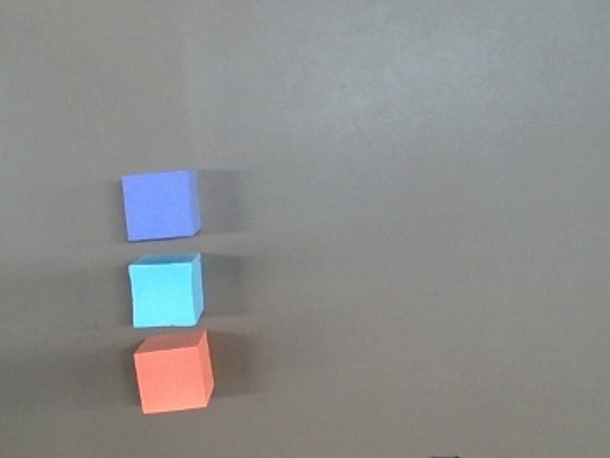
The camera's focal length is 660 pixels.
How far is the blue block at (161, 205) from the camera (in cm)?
59.8
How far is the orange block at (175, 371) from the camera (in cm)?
62.4
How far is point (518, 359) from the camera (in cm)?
67.6
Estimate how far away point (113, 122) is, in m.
0.65
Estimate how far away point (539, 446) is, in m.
0.69
